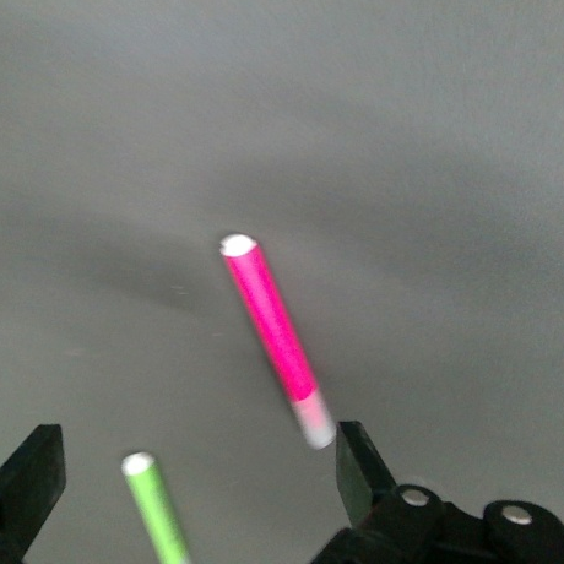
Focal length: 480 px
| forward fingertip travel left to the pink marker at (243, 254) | 7cm |
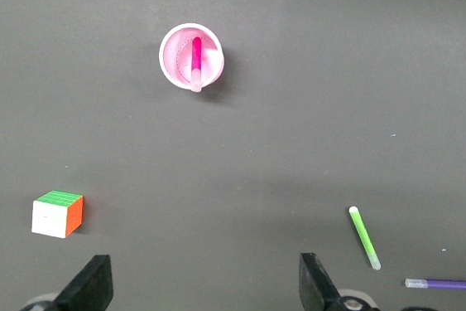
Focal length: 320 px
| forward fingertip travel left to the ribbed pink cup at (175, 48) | 36cm |
